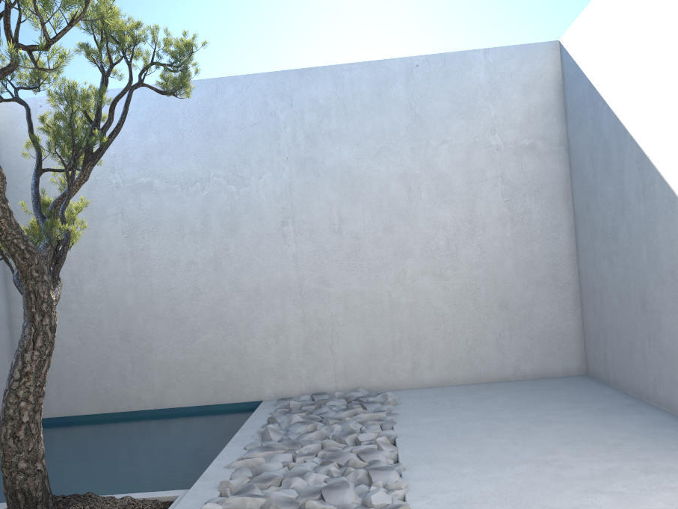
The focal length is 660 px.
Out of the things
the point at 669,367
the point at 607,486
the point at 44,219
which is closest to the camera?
the point at 607,486

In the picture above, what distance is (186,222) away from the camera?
221 inches

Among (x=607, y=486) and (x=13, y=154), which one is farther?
(x=13, y=154)

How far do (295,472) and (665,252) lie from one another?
246 cm

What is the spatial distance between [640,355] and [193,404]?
3.51 meters

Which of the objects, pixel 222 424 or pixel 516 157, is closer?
pixel 222 424

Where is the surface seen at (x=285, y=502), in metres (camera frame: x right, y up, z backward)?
(-0.23, -1.08, -2.83)

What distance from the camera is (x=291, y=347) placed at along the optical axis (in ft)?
18.2

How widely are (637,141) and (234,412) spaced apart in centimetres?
357

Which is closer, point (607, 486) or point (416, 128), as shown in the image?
point (607, 486)

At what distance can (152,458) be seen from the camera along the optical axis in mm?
4090

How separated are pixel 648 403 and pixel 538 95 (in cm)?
264

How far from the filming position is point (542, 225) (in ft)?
18.0

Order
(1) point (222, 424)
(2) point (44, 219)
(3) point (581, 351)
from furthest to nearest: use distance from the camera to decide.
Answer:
(3) point (581, 351) → (1) point (222, 424) → (2) point (44, 219)

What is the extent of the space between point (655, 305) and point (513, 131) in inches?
80.7

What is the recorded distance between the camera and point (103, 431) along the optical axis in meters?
5.06

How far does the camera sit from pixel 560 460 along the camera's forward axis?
3184 millimetres

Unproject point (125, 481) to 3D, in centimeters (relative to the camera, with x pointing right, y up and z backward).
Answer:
(-119, -127, -362)

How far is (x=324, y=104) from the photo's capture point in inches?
221

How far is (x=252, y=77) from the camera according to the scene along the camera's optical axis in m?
5.64

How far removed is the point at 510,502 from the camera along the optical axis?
2.67 metres

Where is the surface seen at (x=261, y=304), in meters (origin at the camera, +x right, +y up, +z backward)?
(-0.66, -0.42, -5.57)

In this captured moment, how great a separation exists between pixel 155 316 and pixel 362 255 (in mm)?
1843
